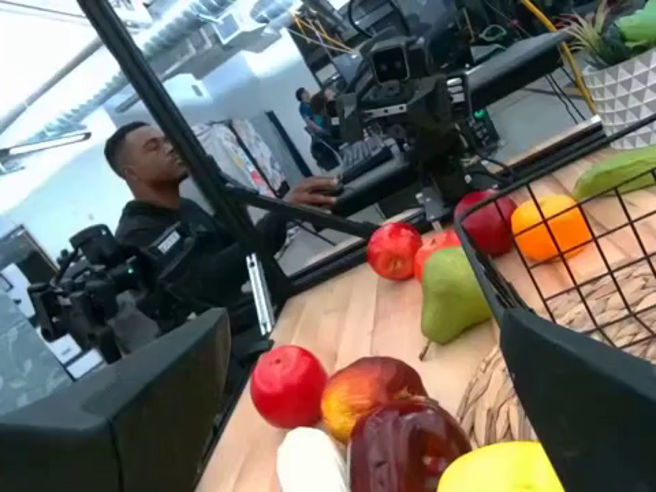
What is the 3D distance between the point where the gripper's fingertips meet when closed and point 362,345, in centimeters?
42.8

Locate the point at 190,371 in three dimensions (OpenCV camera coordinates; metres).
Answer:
(-0.025, 0.023, 0.082)

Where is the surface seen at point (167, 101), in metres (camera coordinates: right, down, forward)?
(-0.262, -0.235, 0.727)

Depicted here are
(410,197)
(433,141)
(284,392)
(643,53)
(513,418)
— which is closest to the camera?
(513,418)

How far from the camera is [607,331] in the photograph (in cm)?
33.1

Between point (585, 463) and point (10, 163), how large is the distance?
220.44 inches

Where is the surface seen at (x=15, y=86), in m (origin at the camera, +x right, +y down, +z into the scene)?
(-2.985, -1.522, 4.249)

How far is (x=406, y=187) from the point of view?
1073mm

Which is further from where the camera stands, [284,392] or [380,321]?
[380,321]

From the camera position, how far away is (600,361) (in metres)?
0.076

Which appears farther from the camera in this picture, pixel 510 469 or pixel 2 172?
pixel 2 172

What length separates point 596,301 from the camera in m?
0.365

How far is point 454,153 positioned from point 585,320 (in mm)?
408

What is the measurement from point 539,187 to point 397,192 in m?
0.451

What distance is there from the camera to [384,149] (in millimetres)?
1166

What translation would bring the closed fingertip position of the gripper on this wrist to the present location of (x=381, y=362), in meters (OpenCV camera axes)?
(0.032, 0.073, 0.245)

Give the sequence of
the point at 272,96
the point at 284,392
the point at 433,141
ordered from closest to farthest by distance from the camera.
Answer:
the point at 284,392 → the point at 433,141 → the point at 272,96

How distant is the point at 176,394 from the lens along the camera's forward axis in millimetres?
76

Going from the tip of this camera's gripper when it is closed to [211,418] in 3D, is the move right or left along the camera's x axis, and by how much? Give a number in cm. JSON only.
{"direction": "left", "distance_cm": 3.6}

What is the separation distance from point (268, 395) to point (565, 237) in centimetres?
33.1

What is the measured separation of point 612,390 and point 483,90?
3.342 feet

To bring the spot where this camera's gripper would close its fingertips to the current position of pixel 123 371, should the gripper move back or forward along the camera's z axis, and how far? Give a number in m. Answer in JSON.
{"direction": "back", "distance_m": 0.037}

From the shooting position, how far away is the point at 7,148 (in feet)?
14.617

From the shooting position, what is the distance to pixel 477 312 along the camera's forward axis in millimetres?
417

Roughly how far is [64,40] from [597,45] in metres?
5.150

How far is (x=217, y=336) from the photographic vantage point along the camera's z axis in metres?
0.095
